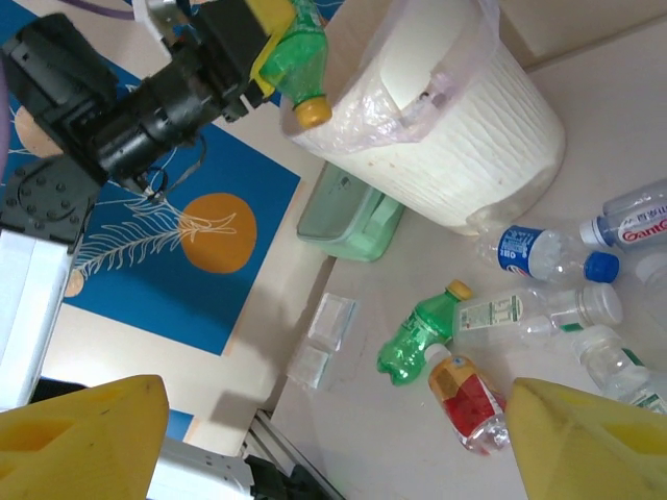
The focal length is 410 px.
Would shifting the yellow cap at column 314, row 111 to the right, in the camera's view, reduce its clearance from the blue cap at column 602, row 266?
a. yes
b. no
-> a.
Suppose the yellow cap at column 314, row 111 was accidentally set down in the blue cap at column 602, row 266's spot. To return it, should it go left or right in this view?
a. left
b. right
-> a.
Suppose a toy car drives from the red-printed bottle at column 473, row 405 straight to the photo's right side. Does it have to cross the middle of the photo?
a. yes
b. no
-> b.
